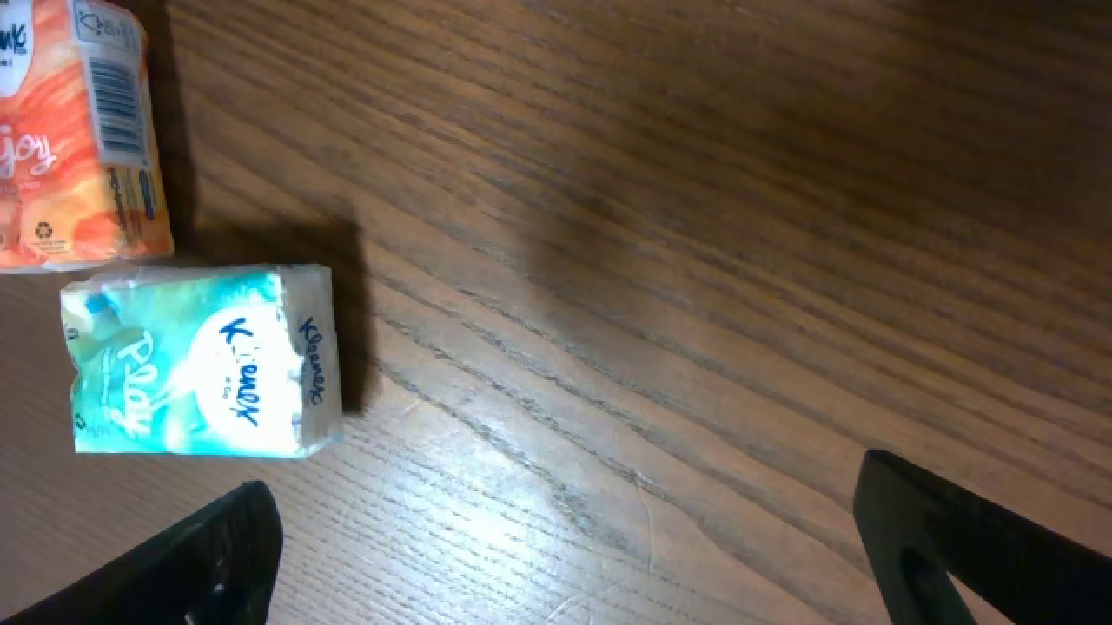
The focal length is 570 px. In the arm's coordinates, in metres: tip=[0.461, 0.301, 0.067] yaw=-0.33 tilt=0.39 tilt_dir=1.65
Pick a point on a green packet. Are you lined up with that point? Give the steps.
Green packet: pixel (202, 344)
Going straight down, the gripper lands at: (592, 413)
Offset right in the picture ≈ -0.098 m
Offset up in the picture ≈ 0.021 m
Picture right, in the arm's axes = (cos(yaw), sin(yaw)) = (cos(-0.33), sin(-0.33)) = (0.946, -0.324)
Picture up, in the arm's axes = (-sin(yaw), cos(yaw)) = (0.324, 0.946)
Move = offset right × picture right + offset up × picture up = -0.098 × (0.946, -0.324) + 0.021 × (0.324, 0.946) = (-0.086, 0.052) m
Target = tip + move = (0.461, 0.301) + (-0.086, 0.052) = (0.375, 0.353) m
Distance to move = √((-0.086)² + 0.052²) = 0.100 m
Lined up (within 0.02 m)? 0.100 ≥ 0.02, so no
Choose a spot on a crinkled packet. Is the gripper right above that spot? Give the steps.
Crinkled packet: pixel (82, 200)
Going straight down, the gripper lands at: (592, 413)
Offset right in the picture ≈ -0.138 m
Offset up in the picture ≈ 0.061 m
Picture right, in the arm's axes = (cos(yaw), sin(yaw)) = (cos(-0.33), sin(-0.33)) = (0.946, -0.324)
Picture up, in the arm's axes = (-sin(yaw), cos(yaw)) = (0.324, 0.946)
Move = offset right × picture right + offset up × picture up = -0.138 × (0.946, -0.324) + 0.061 × (0.324, 0.946) = (-0.111, 0.102) m
Target = tip + move = (0.461, 0.301) + (-0.111, 0.102) = (0.350, 0.403) m
Distance to move = √((-0.111)² + 0.102²) = 0.151 m
Lined up (within 0.02 m)? 0.151 ≥ 0.02, so no
